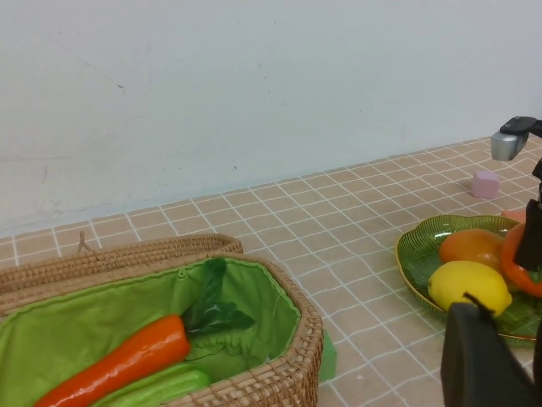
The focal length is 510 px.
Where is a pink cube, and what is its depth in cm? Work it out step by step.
Position in the image: (484, 183)
Edge pixels: (471, 183), (499, 187)
Apparent size = sqrt((499 - 471)^2 + (187 - 183)^2) = 28 px
True size ≈ 4.7 cm
Depth = focal length * true size / apparent size = 510 * 4.7 / 28 = 85.6 cm
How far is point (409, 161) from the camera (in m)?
1.002
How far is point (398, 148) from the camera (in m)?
1.030
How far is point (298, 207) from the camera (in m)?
0.818
